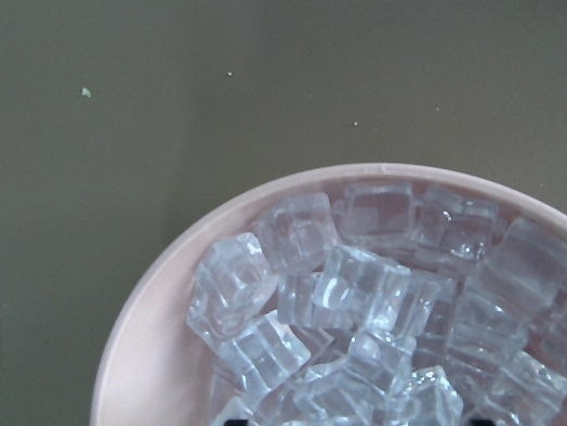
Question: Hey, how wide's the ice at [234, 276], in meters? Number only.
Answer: 0.028

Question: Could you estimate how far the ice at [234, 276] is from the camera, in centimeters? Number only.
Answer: 17.6

